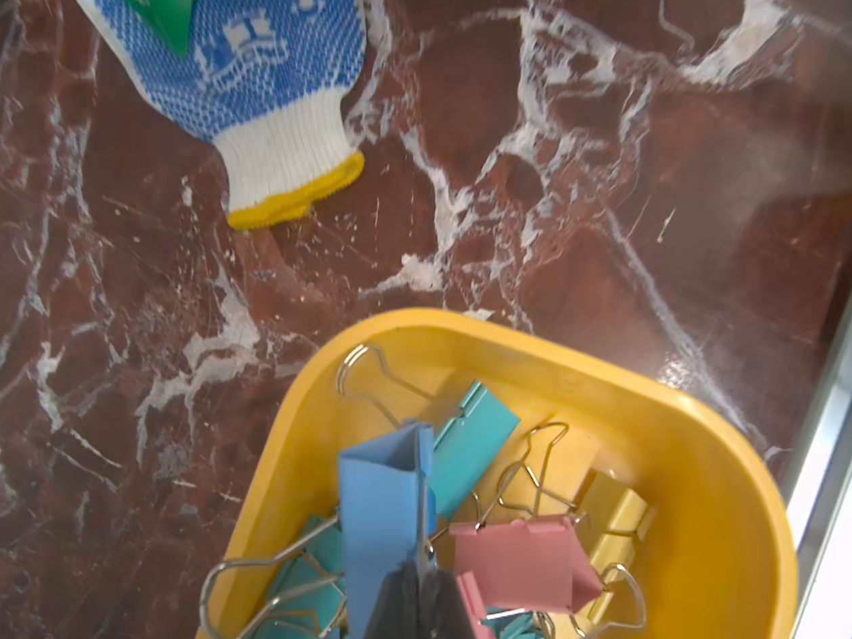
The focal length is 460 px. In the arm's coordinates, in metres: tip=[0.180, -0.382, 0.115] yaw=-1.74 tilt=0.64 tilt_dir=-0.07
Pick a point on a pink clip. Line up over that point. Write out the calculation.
Pink clip: at (517, 559)
Going straight down, the gripper lands at: (435, 508)
Error right in the picture ≈ 0.028 m
Error up in the picture ≈ -0.008 m
Picture right, in the arm's axes = (cos(yaw), sin(yaw)) = (cos(-1.74), sin(-1.74)) = (-0.168, -0.986)
Picture up, in the arm's axes = (-sin(yaw), cos(yaw)) = (0.986, -0.168)
Move = error right · picture right + error up · picture up = 0.028 · (-0.168, -0.986) + (-0.008) · (0.986, -0.168) = (-0.013, -0.026) m
Goal = tip + move = (0.180, -0.382) + (-0.013, -0.026) = (0.167, -0.408) m
Distance to move = √((-0.013)² + (-0.026)²) = 0.029 m
Lined up to begin with (within 0.02 m)? 0.029 ≥ 0.02, so no
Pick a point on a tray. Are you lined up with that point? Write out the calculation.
Tray: at (743, 496)
Going straight down, the gripper lands at: (435, 508)
Error right in the picture ≈ 0.098 m
Error up in the picture ≈ 0.012 m
Picture right, in the arm's axes = (cos(yaw), sin(yaw)) = (cos(-1.74), sin(-1.74)) = (-0.168, -0.986)
Picture up, in the arm's axes = (-sin(yaw), cos(yaw)) = (0.986, -0.168)
Move = error right · picture right + error up · picture up = 0.098 · (-0.168, -0.986) + 0.012 · (0.986, -0.168) = (-0.005, -0.099) m
Goal = tip + move = (0.180, -0.382) + (-0.005, -0.099) = (0.175, -0.481) m
Distance to move = √((-0.005)² + (-0.099)²) = 0.099 m
Lined up (within 0.02 m)? 0.099 ≥ 0.02, so no
